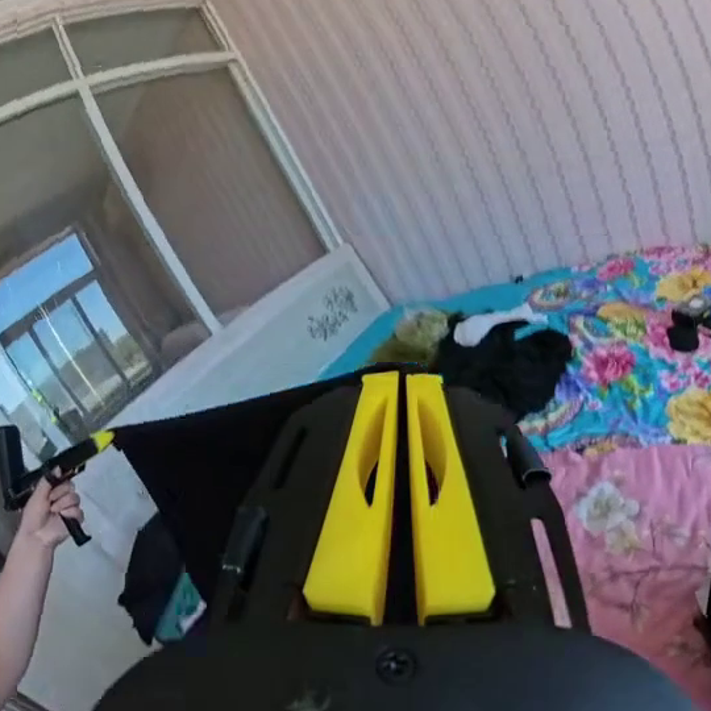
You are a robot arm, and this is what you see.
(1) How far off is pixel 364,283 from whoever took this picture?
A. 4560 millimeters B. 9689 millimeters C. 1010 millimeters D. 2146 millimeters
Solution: D. 2146 millimeters
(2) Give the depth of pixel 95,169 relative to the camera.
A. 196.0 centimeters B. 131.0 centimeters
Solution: B. 131.0 centimeters
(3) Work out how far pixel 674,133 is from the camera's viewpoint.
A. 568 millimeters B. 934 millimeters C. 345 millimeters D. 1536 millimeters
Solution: B. 934 millimeters
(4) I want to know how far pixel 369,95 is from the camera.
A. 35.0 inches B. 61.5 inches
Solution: B. 61.5 inches
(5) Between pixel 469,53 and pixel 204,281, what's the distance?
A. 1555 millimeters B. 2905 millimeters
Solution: A. 1555 millimeters
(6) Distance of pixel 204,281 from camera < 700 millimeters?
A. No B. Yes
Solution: A. No
